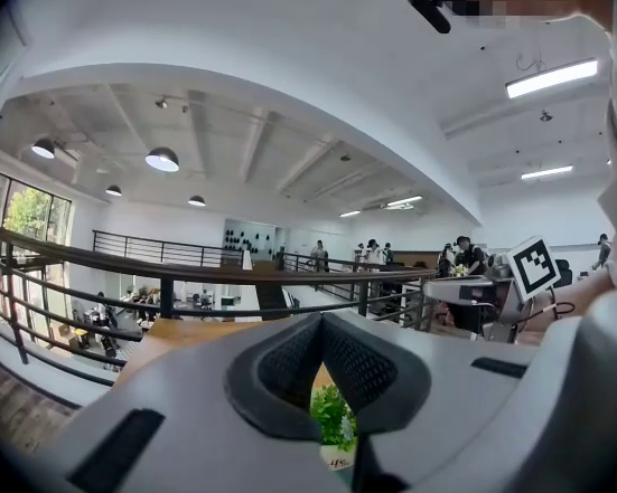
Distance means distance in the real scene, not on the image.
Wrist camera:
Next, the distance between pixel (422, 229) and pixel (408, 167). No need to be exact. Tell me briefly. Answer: That's roughly 4.5 metres.
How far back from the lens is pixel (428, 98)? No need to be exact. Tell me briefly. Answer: 1.7 metres from the camera.
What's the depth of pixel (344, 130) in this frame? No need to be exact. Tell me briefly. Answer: Approximately 1.2 metres.
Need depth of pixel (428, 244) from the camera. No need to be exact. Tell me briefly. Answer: It's about 4.9 metres away.
